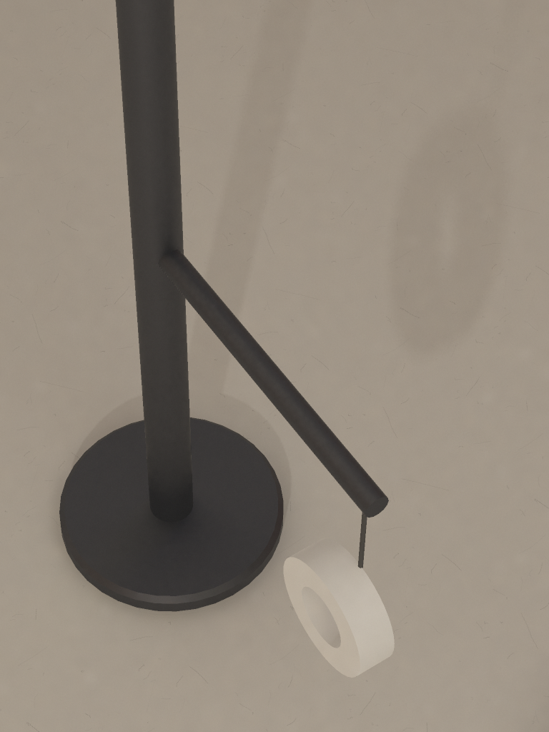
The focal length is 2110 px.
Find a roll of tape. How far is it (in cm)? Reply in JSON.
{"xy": [339, 607], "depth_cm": 94.3}
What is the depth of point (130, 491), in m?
1.17
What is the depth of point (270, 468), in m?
1.18
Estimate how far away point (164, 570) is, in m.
1.14
